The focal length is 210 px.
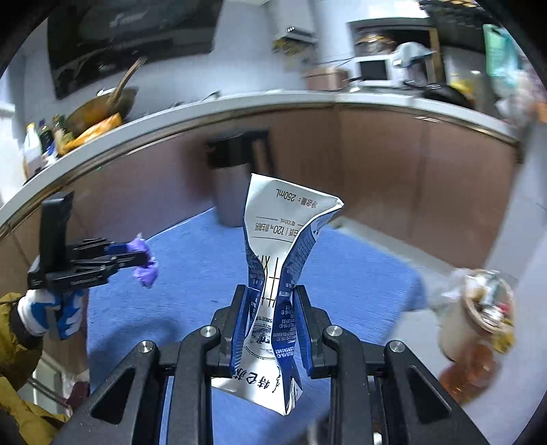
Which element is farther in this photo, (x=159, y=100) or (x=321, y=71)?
(x=321, y=71)

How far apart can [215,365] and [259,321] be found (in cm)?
4.2

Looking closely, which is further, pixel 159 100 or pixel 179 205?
pixel 159 100

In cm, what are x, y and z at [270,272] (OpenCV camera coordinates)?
(0.0, 1.7, 10.6)

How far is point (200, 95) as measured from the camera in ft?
3.10

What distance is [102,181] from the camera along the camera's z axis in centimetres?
41.7

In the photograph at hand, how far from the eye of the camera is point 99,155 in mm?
384

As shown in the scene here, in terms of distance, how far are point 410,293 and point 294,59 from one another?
1.68 metres

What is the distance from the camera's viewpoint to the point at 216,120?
1.860ft

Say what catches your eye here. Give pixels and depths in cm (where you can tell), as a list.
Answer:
- purple wrapper (145, 269): 23.8 cm
- trash bin (485, 308)

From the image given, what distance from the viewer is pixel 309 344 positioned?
7.2cm

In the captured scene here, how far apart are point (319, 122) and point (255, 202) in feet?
3.01

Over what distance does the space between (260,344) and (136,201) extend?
575 mm

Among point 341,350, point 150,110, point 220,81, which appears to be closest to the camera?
point 341,350

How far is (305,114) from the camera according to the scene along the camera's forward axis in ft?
2.55

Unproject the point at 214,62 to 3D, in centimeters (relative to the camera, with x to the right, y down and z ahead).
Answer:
(-32.9, -102.8, 88.2)

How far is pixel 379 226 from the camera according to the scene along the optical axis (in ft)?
3.38

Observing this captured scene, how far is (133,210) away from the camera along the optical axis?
50.9cm
